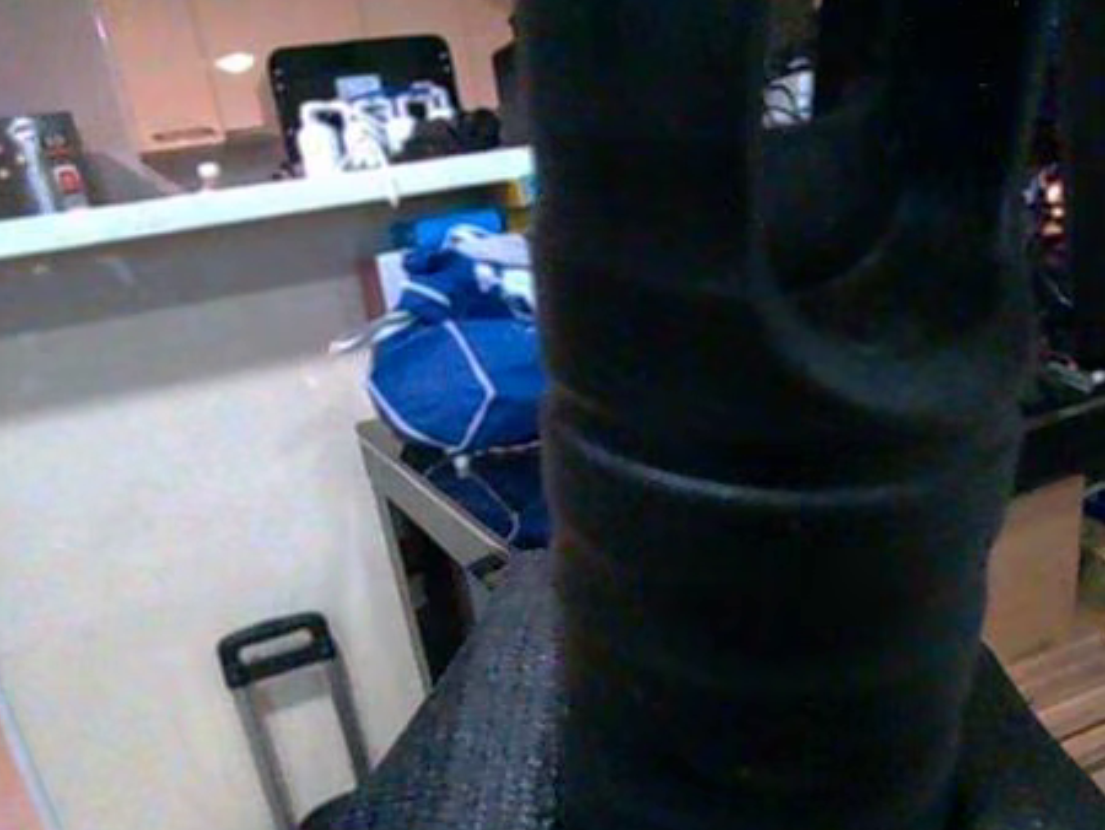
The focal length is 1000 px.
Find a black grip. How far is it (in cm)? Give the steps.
Position in the image: (317, 649)
Edge pixels: (222, 663), (330, 630)
Apparent span = sqrt((330 - 222)^2 + (663 - 630)^2) = 113 px
Physical span: about 15.0 cm
Distance from the camera = focal length * physical span / apparent span = 1000 * 15.0 / 113 = 132.7 cm
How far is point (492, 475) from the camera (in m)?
1.011
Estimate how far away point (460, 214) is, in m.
1.313
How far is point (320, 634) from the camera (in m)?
1.429
